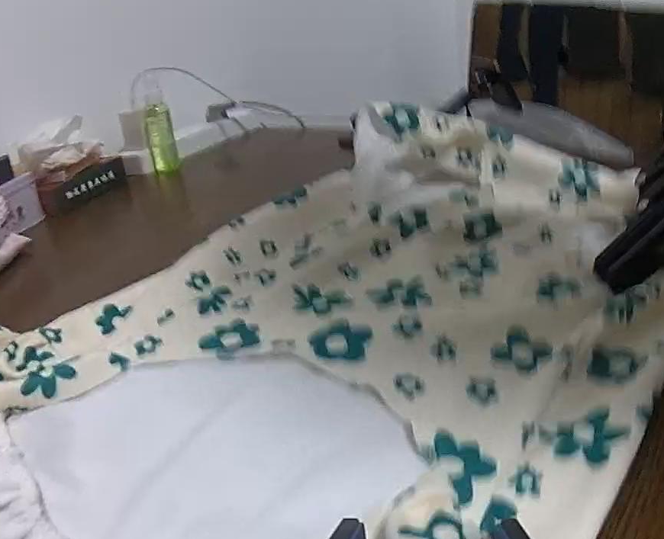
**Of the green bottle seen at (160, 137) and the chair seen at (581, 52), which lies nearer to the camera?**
green bottle

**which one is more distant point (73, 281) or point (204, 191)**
point (204, 191)

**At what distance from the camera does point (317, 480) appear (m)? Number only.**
0.185

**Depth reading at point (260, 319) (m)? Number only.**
0.286

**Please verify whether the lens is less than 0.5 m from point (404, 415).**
yes

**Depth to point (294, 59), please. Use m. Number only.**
0.941

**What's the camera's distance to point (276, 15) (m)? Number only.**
0.894

